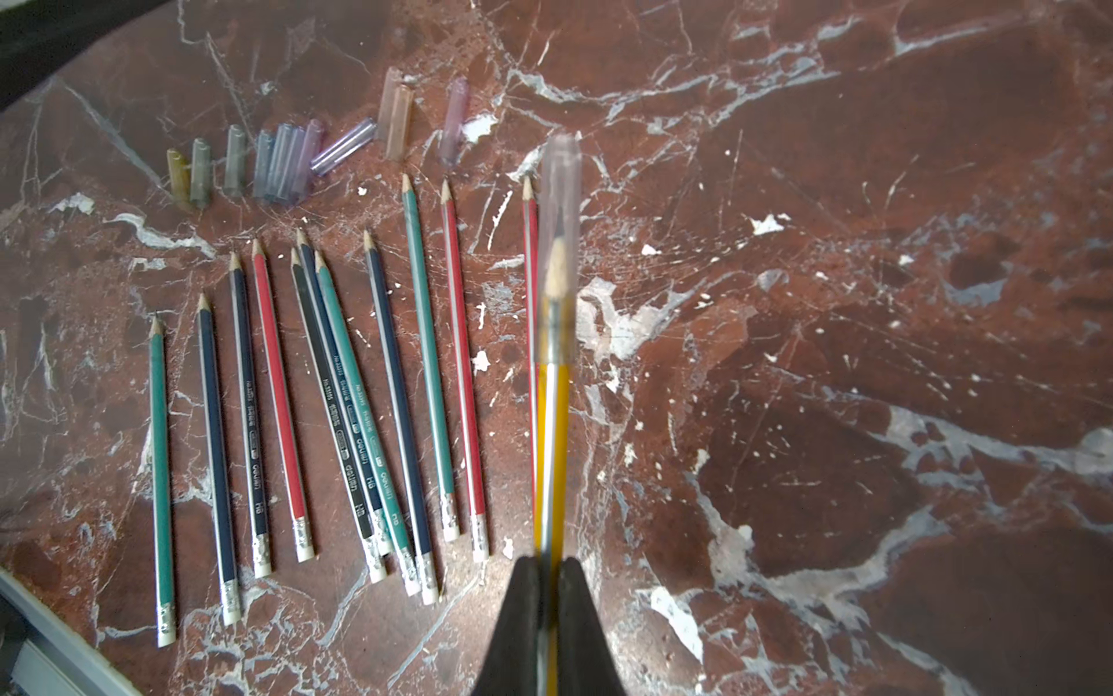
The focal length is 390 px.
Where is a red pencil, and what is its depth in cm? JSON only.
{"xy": [280, 397], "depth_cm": 21.7}
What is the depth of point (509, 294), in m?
0.198
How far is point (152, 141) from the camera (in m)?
0.296
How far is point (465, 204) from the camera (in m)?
0.214
